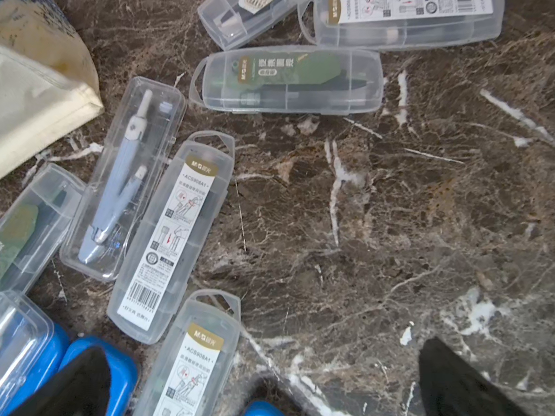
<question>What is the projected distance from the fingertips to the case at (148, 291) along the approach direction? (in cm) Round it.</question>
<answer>That'd be 9 cm.</answer>
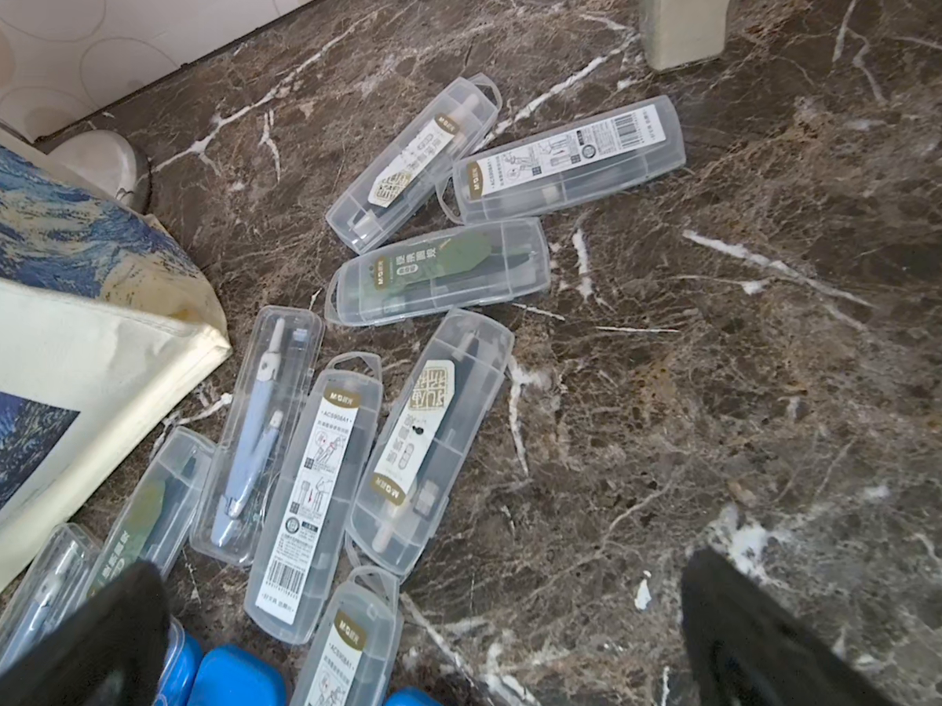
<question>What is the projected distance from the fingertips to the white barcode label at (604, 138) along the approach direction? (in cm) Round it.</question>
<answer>That'd be 24 cm.</answer>
